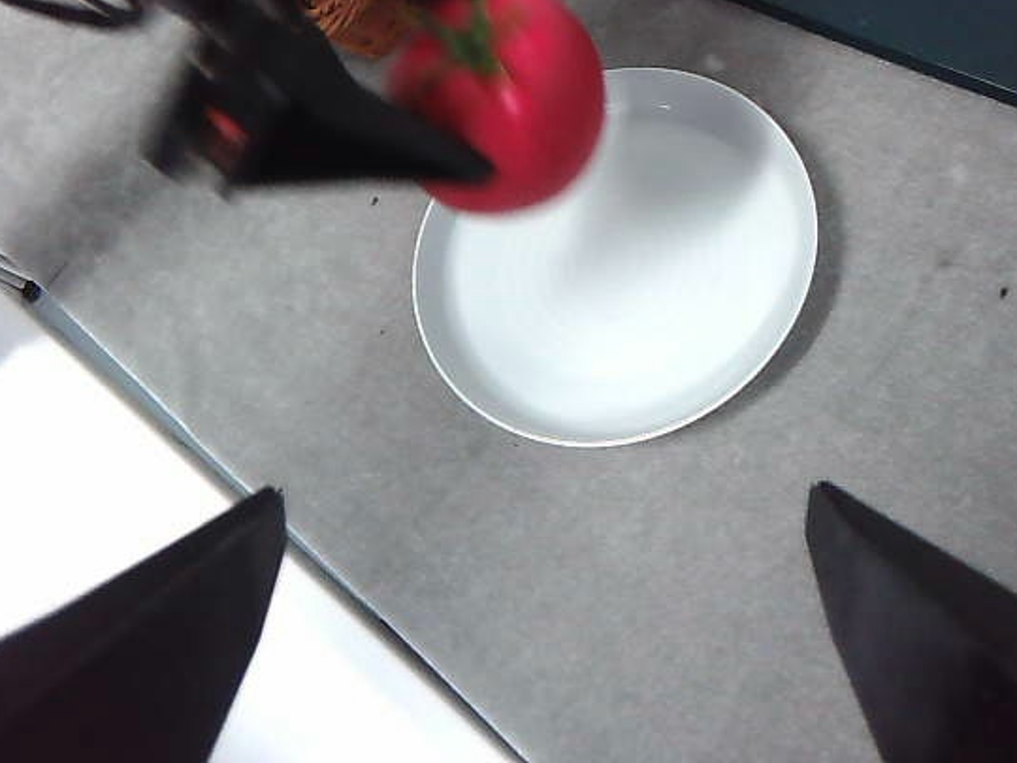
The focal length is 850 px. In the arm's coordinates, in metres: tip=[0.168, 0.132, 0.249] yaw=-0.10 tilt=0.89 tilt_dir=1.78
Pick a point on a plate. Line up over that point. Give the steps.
Plate: at (682, 313)
Spot straight below the gripper: (762, 650)
Offset right in the image ≈ -0.018 m
Offset up in the image ≈ 0.136 m
Image right, in the arm's axes = (cos(yaw), sin(yaw)) = (cos(-0.10), sin(-0.10)) = (0.995, -0.100)
Image up, in the arm's axes = (-sin(yaw), cos(yaw)) = (0.100, 0.995)
Move = offset right × image right + offset up × image up = -0.018 × (0.995, -0.100) + 0.136 × (0.100, 0.995) = (-0.004, 0.137) m
Goal = tip + move = (0.168, 0.132) + (-0.004, 0.137) = (0.164, 0.269) m
Distance to move = √((-0.004)² + 0.137²) = 0.137 m
Lined up before the move (within 0.02 m)? 0.137 ≥ 0.02, so no
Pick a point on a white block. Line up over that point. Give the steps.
White block: at (81, 539)
Spot straight below the gripper: (762, 650)
Offset right in the image ≈ -0.330 m
Offset up in the image ≈ 0.058 m
Image right, in the arm's axes = (cos(yaw), sin(yaw)) = (cos(-0.10), sin(-0.10)) = (0.995, -0.100)
Image up, in the arm's axes = (-sin(yaw), cos(yaw)) = (0.100, 0.995)
Move = offset right × image right + offset up × image up = -0.330 × (0.995, -0.100) + 0.058 × (0.100, 0.995) = (-0.323, 0.091) m
Goal = tip + move = (0.168, 0.132) + (-0.323, 0.091) = (-0.155, 0.223) m
Distance to move = √((-0.323)² + 0.091²) = 0.336 m
Lined up before the move (within 0.02 m)? 0.336 ≥ 0.02, so no
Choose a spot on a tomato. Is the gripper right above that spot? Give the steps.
Tomato: at (515, 93)
Spot straight below the gripper: (762, 650)
Offset right in the image ≈ -0.035 m
Offset up in the image ≈ 0.141 m
Image right, in the arm's axes = (cos(yaw), sin(yaw)) = (cos(-0.10), sin(-0.10)) = (0.995, -0.100)
Image up, in the arm's axes = (-sin(yaw), cos(yaw)) = (0.100, 0.995)
Move = offset right × image right + offset up × image up = -0.035 × (0.995, -0.100) + 0.141 × (0.100, 0.995) = (-0.021, 0.144) m
Goal = tip + move = (0.168, 0.132) + (-0.021, 0.144) = (0.147, 0.276) m
Distance to move = √((-0.021)² + 0.144²) = 0.146 m
Lined up (within 0.02 m)? 0.146 ≥ 0.02, so no
